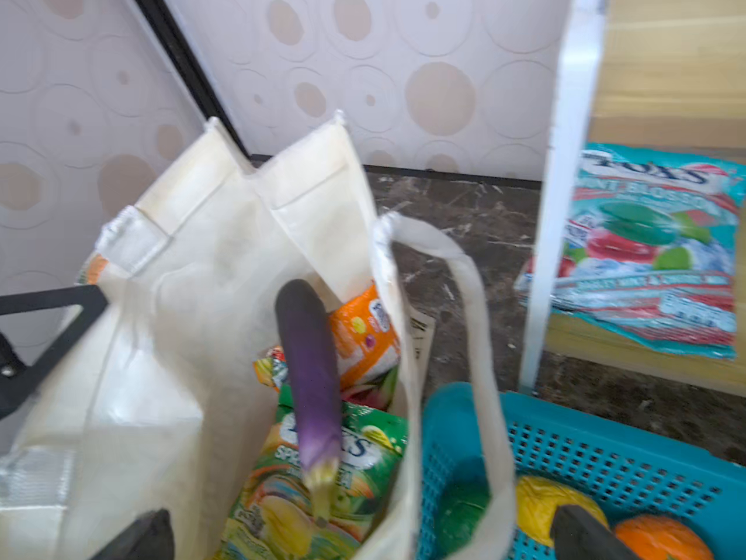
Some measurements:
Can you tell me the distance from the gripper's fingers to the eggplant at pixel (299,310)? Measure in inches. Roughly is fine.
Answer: I'd put it at 11 inches.
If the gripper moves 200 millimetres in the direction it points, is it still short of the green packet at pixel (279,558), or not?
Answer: no
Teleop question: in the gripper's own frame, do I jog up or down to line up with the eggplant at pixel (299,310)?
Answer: It's down in the gripper's frame.
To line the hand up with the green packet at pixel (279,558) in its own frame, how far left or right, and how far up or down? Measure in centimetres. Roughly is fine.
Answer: It's 6 centimetres left and 20 centimetres down.
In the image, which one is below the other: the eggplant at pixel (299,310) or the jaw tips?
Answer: In the image, the jaw tips are below the eggplant at pixel (299,310).
